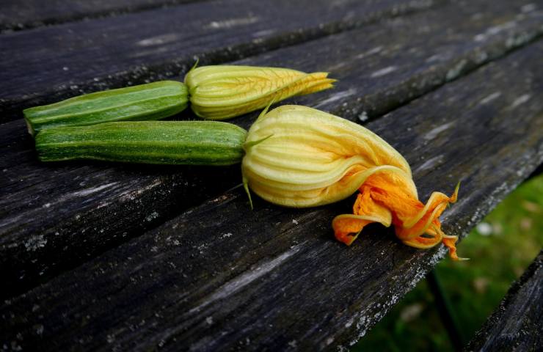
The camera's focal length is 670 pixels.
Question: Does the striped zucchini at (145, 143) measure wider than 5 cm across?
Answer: no

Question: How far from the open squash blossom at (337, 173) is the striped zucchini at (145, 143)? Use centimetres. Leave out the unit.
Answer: 10.5

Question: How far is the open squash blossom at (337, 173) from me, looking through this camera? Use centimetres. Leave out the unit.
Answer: 34.7

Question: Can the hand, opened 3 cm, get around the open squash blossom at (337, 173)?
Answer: no

